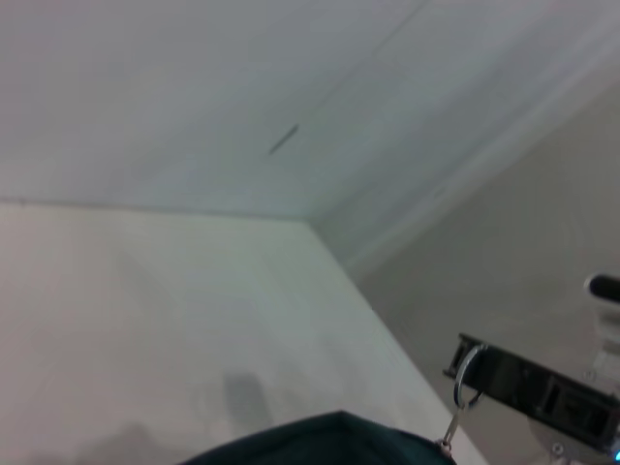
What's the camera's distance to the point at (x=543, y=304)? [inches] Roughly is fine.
59in.
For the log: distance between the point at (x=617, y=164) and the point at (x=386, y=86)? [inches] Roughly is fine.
39in.
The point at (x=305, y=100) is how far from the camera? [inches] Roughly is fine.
22in.
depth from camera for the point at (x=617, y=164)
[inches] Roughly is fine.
55in.
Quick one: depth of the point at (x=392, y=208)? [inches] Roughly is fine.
44in.
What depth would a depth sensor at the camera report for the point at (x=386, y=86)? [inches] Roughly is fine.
25in.
